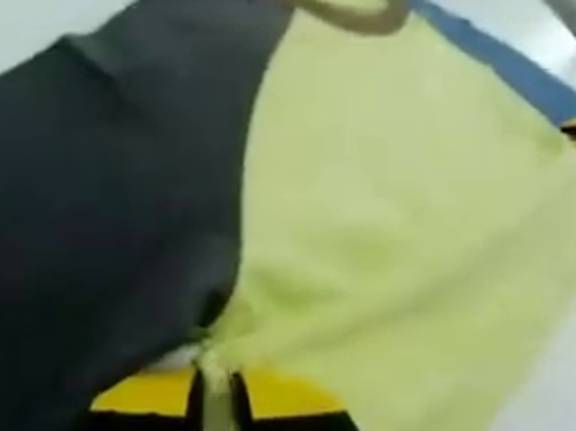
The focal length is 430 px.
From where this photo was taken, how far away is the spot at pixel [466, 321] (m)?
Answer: 0.171 m
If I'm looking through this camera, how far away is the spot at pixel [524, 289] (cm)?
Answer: 20.1 cm
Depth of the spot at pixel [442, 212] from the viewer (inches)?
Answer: 7.7 in
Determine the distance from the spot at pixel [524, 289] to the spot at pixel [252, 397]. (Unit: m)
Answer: 0.170 m
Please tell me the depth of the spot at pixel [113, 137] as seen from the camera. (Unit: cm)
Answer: 14.1 cm
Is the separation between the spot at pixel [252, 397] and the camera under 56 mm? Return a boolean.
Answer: False
